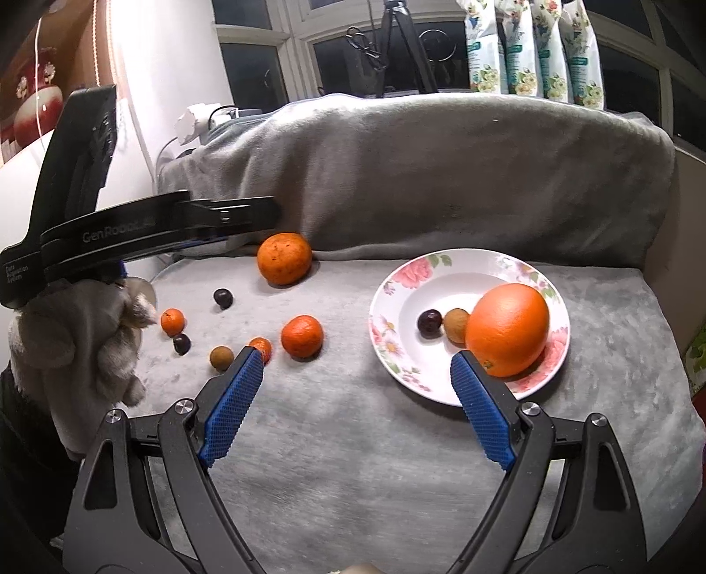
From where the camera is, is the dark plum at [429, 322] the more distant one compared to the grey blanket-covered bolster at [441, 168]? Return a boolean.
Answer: False
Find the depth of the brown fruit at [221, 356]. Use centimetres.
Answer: 24.2 centimetres.
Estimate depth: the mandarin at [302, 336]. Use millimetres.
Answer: 233 millimetres.
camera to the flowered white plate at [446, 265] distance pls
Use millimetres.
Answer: 276 millimetres.
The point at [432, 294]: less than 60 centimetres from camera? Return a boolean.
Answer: True
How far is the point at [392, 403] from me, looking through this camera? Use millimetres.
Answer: 192 millimetres.
